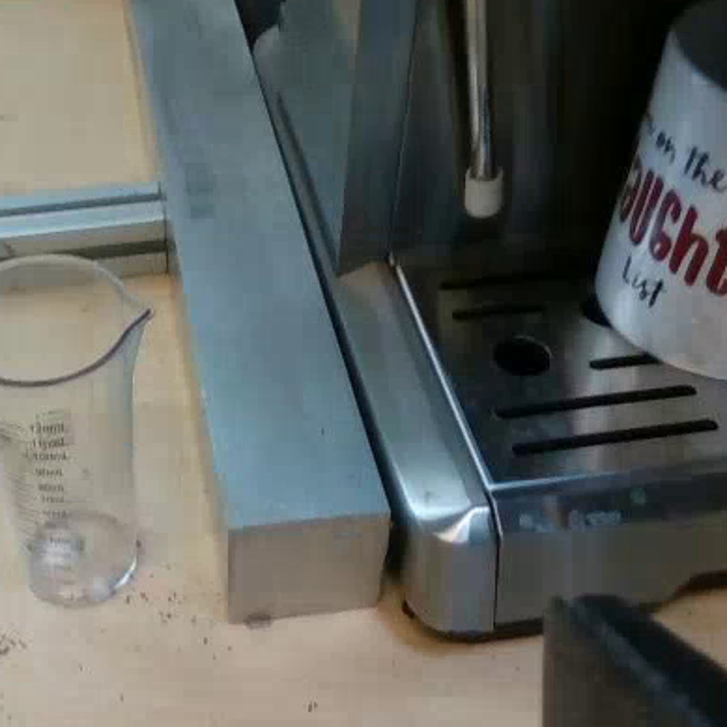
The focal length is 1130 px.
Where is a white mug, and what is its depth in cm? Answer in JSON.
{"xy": [707, 210], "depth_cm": 33.3}
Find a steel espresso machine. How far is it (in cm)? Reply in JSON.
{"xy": [370, 133], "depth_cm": 38.1}
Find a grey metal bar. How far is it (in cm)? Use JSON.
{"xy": [240, 264], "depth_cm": 42.4}
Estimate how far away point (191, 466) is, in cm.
42.5
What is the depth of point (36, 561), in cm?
37.0
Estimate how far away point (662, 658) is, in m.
0.099
